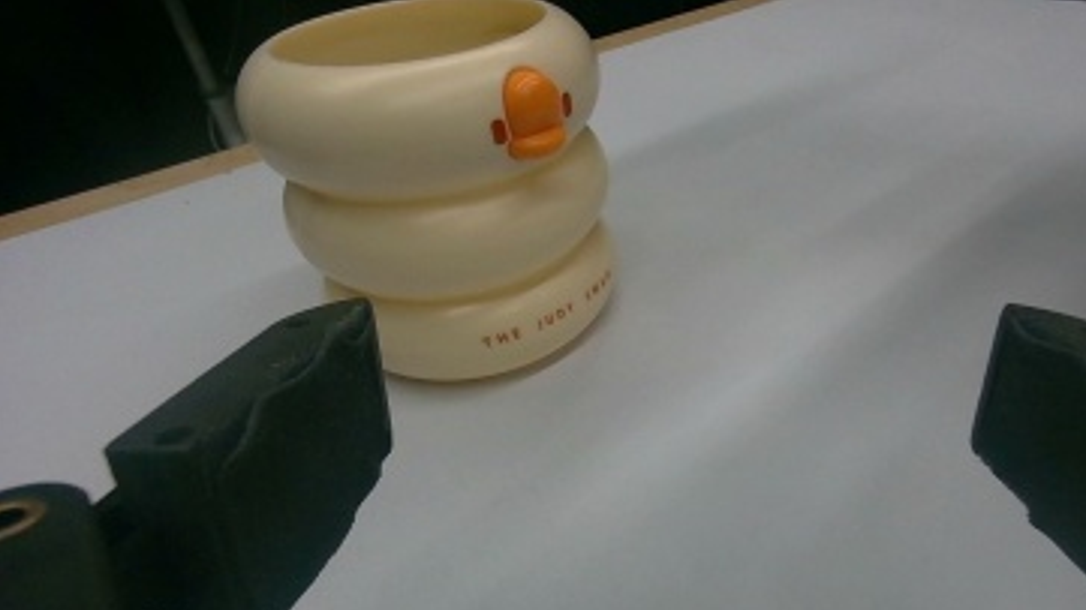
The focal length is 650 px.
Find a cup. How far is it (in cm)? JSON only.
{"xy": [434, 193], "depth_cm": 17.2}
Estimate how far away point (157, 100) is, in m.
1.376
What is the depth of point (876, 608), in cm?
14.9
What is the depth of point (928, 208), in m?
0.298
